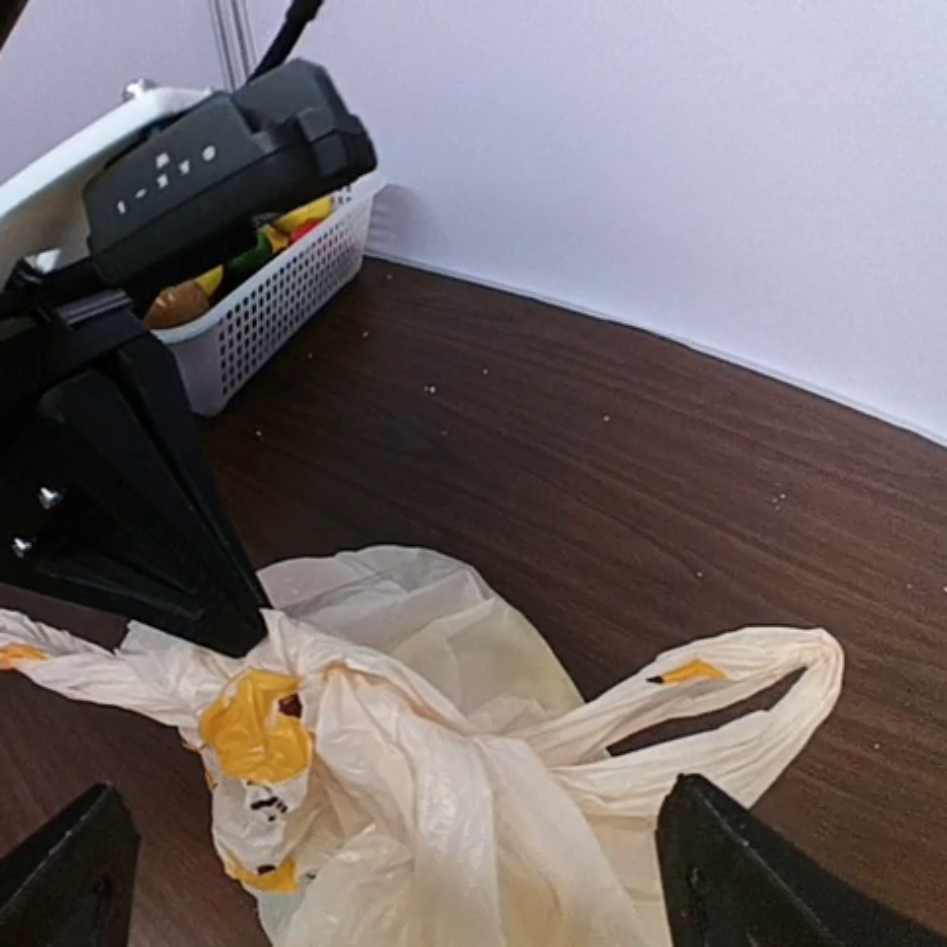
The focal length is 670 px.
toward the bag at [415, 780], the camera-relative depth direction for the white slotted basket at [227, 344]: closer
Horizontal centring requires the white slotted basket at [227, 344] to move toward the right.
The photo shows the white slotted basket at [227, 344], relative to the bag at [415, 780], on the left.
